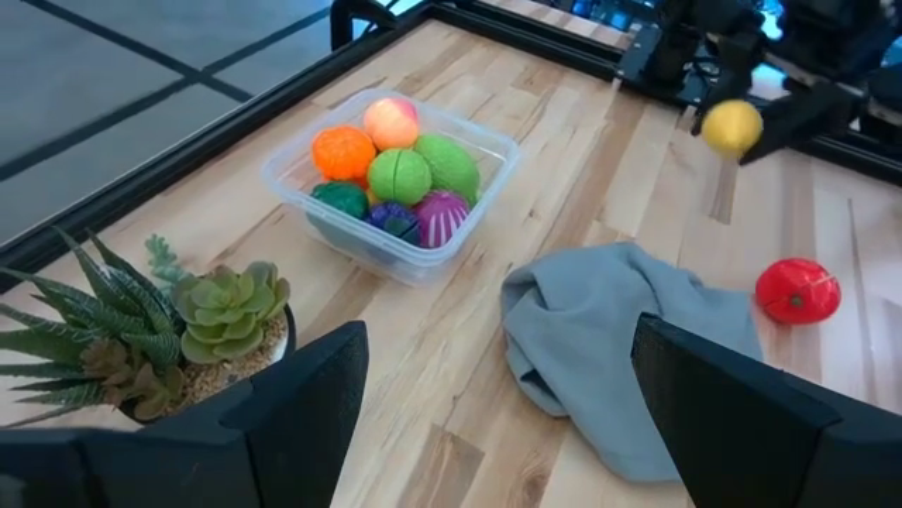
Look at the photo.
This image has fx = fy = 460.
> If you cut the picture in two and binned the half without the yellow lemon at (734, 124), which half, right or left, did you bin?
left
> For the yellow lemon at (734, 124) to come early in a sideways sweep across the picture, which side should the sweep start on, right or left?
right
